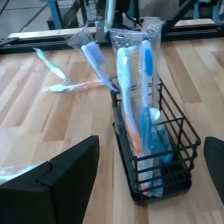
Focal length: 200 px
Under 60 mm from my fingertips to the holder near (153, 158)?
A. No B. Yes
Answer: A. No
